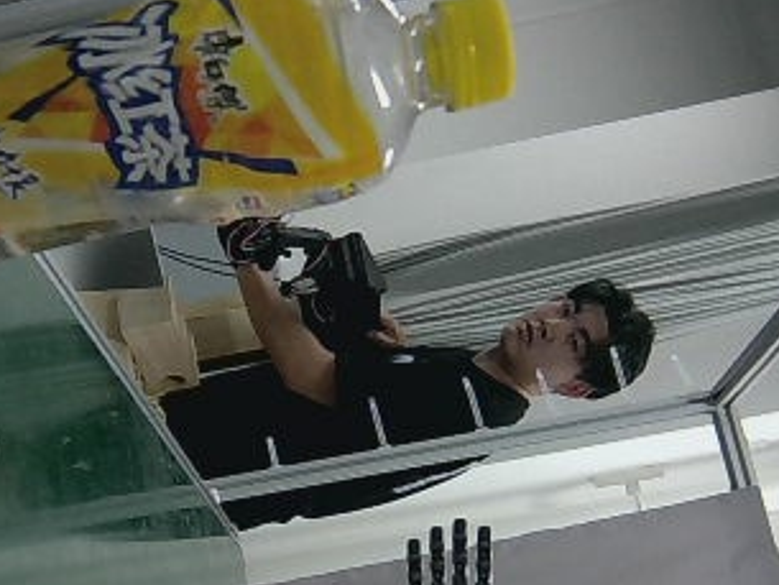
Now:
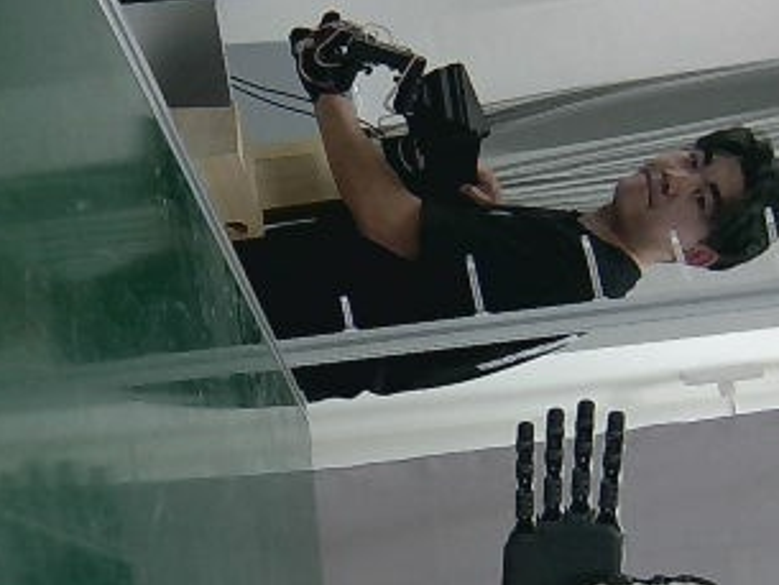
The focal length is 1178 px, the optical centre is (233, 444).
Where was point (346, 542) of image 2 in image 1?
out of view
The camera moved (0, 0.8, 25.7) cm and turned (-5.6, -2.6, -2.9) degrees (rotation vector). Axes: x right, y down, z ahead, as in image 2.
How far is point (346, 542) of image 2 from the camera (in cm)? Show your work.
In image 1: out of view, so can't triangulate
Depth by eye ~ 153.5 cm
